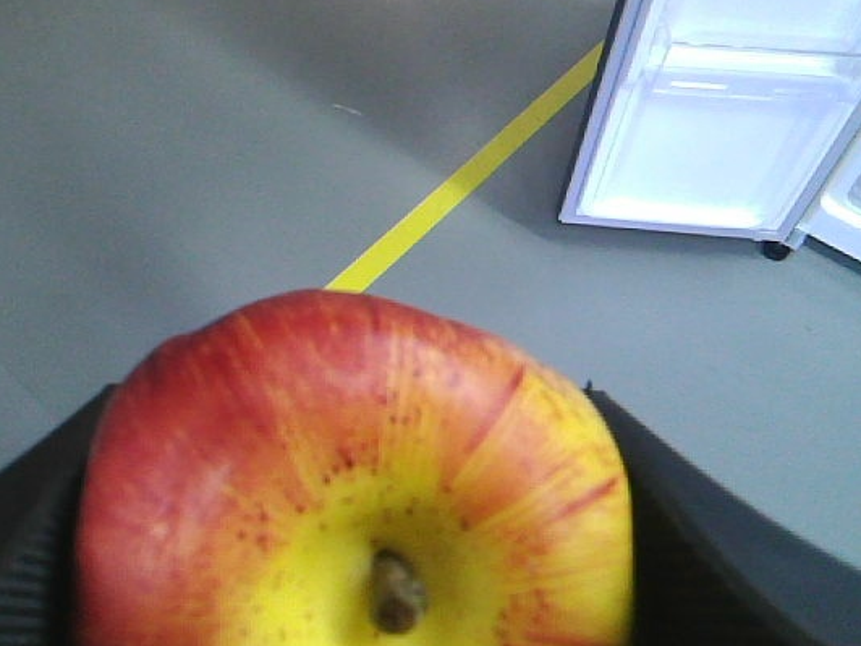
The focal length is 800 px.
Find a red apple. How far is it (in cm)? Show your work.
Location: (334, 473)
Edge pixels: (86, 475), (623, 475)
Size in the image = 623 - 86 = 537 px
Physical size ≈ 6.1 cm
Distance = focal length * physical size / size in the image = 800 * 6.1 / 537 = 9.1 cm
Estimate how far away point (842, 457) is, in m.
1.190
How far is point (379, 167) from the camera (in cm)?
158.1
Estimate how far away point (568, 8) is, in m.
1.915
